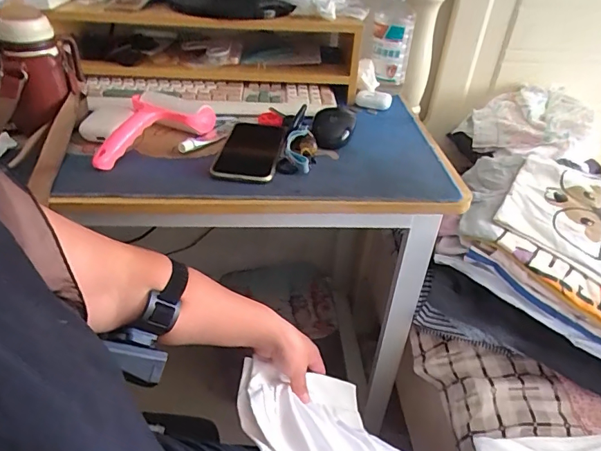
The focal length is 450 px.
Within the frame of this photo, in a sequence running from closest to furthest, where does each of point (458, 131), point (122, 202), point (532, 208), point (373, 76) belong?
point (122, 202), point (532, 208), point (373, 76), point (458, 131)

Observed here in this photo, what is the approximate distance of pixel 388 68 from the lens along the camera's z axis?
0.719 m

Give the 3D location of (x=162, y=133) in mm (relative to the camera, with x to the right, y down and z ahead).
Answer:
(-194, -128, 624)

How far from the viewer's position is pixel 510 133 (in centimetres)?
78.5

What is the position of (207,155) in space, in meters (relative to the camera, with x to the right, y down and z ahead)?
(-0.119, -0.090, 0.573)

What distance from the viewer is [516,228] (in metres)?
0.596

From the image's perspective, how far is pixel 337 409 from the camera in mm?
587

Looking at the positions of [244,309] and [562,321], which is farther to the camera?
[562,321]

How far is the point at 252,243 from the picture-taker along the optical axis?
3.715 feet

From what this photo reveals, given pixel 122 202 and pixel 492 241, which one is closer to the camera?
pixel 122 202

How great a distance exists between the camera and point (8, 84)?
1.784 feet

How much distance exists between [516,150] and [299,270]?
57.2cm

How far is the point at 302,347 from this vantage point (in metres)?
0.530

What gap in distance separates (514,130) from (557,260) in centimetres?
30.8

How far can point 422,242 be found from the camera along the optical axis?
604 mm

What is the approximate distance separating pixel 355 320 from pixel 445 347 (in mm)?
521

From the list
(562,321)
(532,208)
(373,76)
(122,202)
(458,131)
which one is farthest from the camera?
(458,131)

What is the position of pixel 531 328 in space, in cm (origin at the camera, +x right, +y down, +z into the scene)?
(29.4, 13.2, 56.8)

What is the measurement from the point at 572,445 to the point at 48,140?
0.737 metres

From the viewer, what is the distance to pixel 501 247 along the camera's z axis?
56.4cm

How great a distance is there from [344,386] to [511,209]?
33.5 centimetres

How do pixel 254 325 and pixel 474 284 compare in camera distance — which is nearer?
pixel 254 325

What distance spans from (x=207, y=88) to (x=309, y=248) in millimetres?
491
